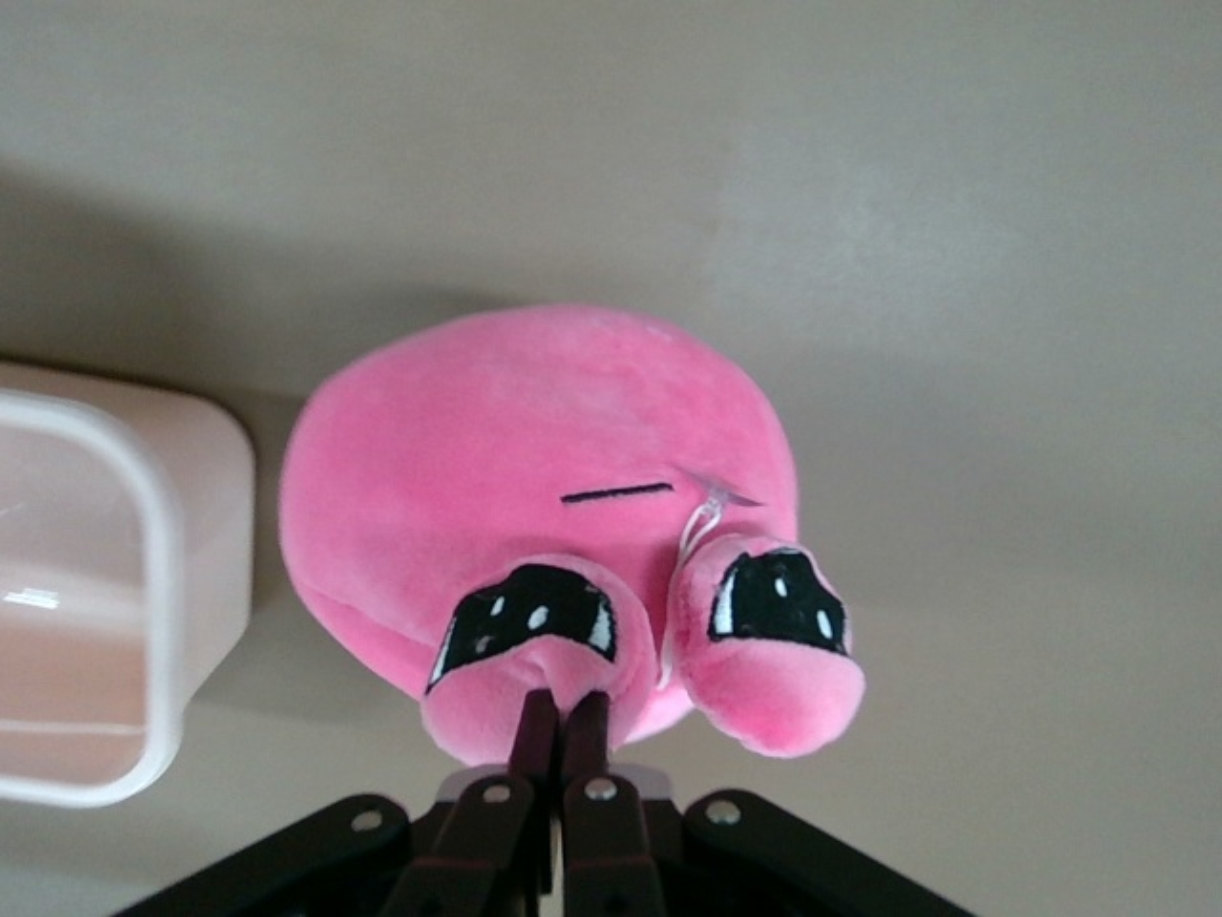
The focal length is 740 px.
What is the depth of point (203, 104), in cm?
44.9
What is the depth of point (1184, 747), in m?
0.54
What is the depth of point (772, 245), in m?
0.46
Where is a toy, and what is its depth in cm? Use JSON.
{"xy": [537, 495], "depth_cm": 21.7}
